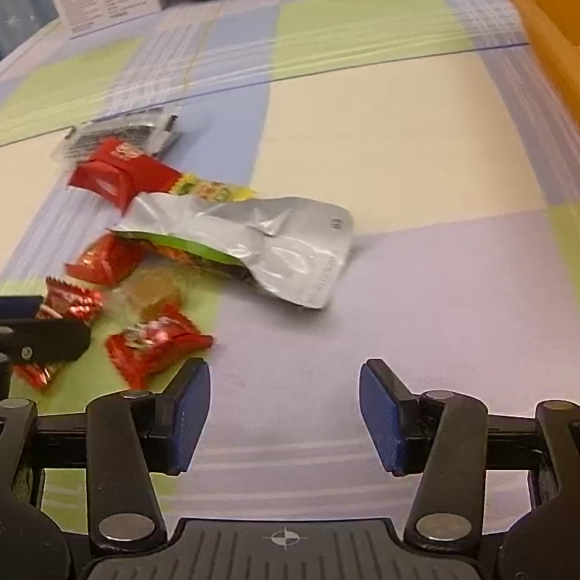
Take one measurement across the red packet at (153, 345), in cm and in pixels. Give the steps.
Real size: about 3.4 cm
Endpoints: (117, 368), (191, 322)
Size in the image = sqrt((191 - 117)^2 + (368 - 322)^2) = 87 px
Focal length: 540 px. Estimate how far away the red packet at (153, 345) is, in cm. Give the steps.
Depth = focal length * real size / size in the image = 540 * 3.4 / 87 = 21.1 cm
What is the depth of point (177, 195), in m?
0.254
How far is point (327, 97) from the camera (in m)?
0.338
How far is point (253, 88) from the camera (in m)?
0.371
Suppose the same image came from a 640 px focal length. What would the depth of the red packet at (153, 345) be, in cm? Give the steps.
Depth = focal length * real size / size in the image = 640 * 3.4 / 87 = 25.0 cm
